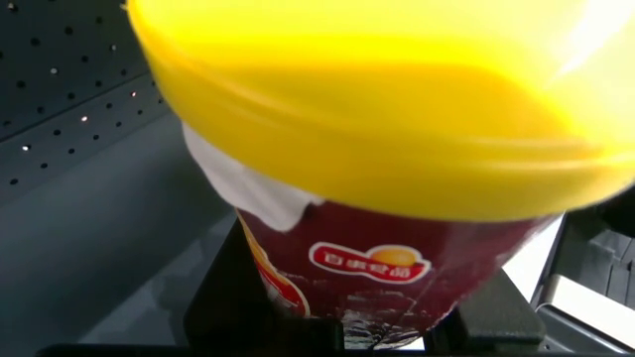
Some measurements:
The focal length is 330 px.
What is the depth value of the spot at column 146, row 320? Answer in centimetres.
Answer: 23.1 centimeters
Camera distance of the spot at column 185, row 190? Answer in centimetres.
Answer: 30.6 centimeters
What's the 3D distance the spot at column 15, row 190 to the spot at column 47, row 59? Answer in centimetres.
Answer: 11.6 centimeters
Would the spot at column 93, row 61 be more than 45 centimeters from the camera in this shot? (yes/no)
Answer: No
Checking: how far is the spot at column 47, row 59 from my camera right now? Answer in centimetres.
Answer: 25.4 centimeters
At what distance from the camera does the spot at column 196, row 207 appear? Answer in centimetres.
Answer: 29.6 centimeters
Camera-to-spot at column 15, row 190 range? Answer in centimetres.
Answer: 27.6 centimeters
